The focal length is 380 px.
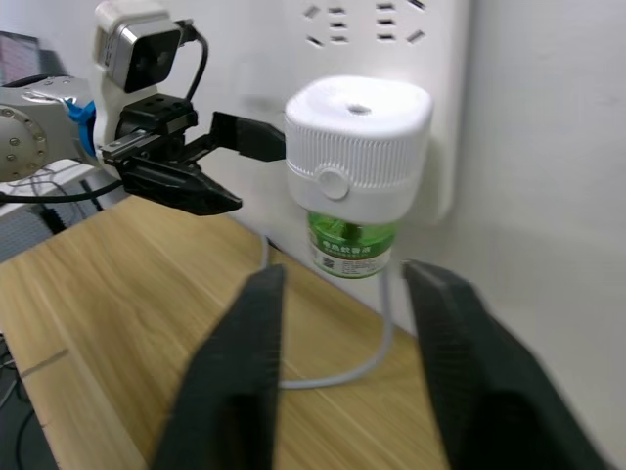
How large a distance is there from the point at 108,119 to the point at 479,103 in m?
0.222

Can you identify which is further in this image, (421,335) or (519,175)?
(519,175)

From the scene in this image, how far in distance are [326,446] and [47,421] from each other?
25.9 centimetres

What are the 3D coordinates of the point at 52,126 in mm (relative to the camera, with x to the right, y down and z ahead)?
(-186, -76, 266)

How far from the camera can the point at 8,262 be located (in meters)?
0.542

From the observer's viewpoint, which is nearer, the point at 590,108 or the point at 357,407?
the point at 590,108

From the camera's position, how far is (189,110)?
26.3 cm

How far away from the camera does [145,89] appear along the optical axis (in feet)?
0.818

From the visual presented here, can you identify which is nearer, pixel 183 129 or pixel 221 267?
pixel 183 129

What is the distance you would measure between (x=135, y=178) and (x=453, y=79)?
186 millimetres

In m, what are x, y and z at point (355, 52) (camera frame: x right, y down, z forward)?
(0.022, -0.097, 0.201)

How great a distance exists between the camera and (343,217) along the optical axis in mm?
183

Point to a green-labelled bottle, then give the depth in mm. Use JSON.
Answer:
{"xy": [351, 244], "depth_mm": 201}

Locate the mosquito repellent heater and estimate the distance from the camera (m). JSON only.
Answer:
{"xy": [359, 131], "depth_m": 0.156}

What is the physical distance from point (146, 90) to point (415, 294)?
0.237 meters

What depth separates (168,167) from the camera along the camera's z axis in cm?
22.6

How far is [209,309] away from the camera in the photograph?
0.422 m

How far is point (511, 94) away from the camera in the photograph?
189 mm

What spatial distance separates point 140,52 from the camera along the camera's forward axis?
212 millimetres
